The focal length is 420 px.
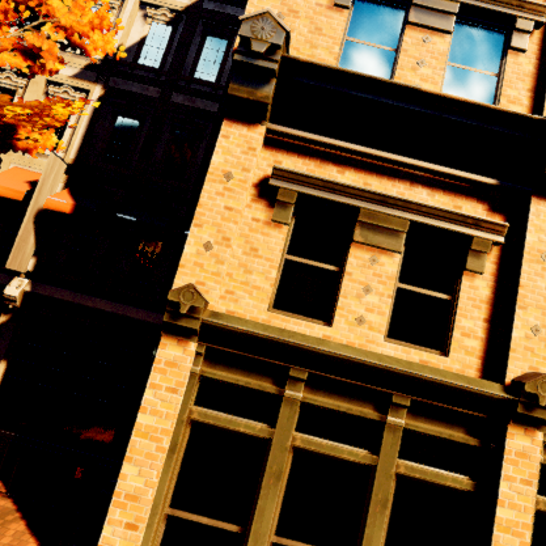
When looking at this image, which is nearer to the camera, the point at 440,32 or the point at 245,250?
the point at 245,250

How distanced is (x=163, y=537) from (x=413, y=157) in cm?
681

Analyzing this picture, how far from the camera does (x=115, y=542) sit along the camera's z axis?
5.59 metres

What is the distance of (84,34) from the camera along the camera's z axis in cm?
580

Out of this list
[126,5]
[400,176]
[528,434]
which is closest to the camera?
[528,434]

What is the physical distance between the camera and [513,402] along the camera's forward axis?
5758mm

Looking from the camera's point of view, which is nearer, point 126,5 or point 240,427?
point 240,427

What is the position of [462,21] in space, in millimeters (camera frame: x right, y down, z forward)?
(3385, -4486, 7209)

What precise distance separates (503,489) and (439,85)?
20.4ft

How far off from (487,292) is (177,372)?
4823 millimetres

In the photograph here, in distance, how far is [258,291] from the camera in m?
6.43

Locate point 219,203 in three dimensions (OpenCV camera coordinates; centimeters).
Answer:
(-81, -107, 639)

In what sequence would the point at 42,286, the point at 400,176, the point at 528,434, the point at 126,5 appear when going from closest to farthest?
the point at 528,434, the point at 400,176, the point at 42,286, the point at 126,5

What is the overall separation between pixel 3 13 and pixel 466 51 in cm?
705

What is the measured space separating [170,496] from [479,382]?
460 centimetres

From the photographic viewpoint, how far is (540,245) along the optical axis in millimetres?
6303

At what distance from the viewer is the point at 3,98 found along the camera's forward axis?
5.26 meters

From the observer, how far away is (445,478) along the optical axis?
19.4 feet

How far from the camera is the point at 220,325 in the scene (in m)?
5.89

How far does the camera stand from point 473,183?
262 inches

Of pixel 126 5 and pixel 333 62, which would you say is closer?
pixel 333 62

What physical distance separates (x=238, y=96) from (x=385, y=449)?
5.64 meters

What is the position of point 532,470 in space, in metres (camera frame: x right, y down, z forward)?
(3.56, 2.70, 5.73)
